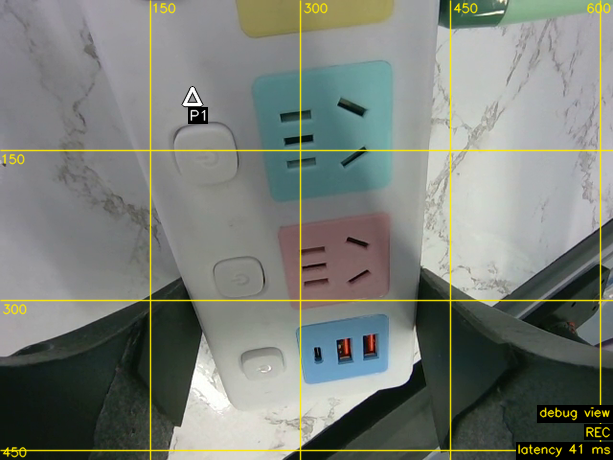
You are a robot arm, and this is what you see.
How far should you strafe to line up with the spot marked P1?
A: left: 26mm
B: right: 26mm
A: left: 26mm

